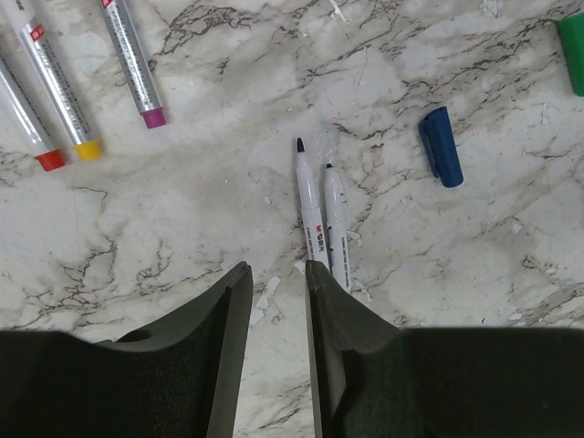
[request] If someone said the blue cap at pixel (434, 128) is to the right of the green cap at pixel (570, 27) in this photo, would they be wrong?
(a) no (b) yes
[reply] b
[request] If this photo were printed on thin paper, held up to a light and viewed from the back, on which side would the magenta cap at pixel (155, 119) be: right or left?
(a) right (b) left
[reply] a
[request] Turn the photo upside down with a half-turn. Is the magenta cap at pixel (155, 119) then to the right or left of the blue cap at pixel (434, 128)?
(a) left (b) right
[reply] b
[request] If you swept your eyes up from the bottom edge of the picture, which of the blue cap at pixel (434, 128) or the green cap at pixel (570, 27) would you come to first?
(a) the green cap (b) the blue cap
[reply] b
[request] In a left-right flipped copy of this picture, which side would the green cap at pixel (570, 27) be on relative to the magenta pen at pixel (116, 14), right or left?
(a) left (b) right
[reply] a
